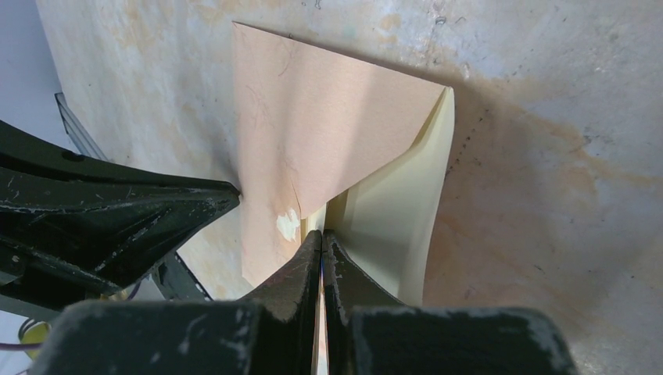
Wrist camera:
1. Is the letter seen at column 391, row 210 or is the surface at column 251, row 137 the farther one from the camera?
the surface at column 251, row 137
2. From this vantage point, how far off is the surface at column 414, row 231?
0.112 metres
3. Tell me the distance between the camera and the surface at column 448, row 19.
0.086 metres
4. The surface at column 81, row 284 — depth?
0.172 metres
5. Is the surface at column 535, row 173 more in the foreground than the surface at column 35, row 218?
yes
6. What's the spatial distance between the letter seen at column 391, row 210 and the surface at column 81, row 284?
0.164 metres
